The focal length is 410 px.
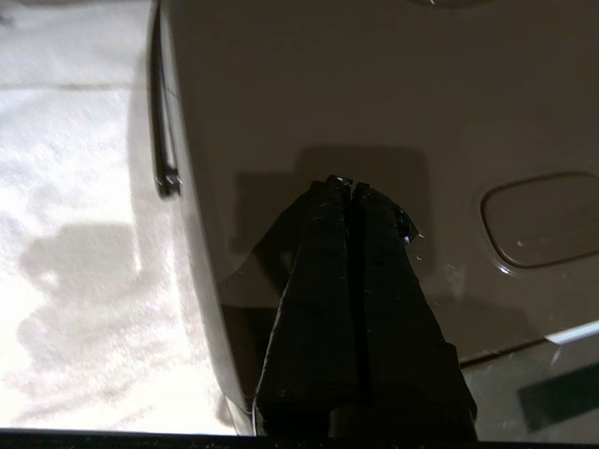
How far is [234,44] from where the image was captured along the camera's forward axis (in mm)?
179

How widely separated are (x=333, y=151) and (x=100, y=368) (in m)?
0.273

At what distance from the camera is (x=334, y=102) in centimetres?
18.0

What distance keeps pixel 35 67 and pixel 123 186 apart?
149mm

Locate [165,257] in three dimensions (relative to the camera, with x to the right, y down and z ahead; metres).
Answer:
(-0.118, 0.029, 0.361)

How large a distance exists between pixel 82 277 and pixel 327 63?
0.922ft

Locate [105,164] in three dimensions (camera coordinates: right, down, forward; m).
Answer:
(-0.180, -0.056, 0.381)

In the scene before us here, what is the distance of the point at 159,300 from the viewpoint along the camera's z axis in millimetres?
348

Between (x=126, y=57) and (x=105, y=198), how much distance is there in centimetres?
14.8

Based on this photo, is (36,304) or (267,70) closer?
(267,70)

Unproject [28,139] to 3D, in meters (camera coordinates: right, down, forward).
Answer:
(-0.250, -0.078, 0.378)

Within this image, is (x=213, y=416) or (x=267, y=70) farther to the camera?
(x=213, y=416)

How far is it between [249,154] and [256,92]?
2.9cm

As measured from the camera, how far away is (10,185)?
363 millimetres

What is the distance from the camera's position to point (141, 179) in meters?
0.380

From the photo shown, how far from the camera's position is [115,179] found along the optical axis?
37.8 cm

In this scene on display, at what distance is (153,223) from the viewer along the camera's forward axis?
0.369 m

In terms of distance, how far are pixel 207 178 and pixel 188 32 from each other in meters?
0.070

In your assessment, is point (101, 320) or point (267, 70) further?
point (101, 320)

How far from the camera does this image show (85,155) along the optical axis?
1.250 feet

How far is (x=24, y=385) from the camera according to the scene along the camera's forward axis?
12.35 inches
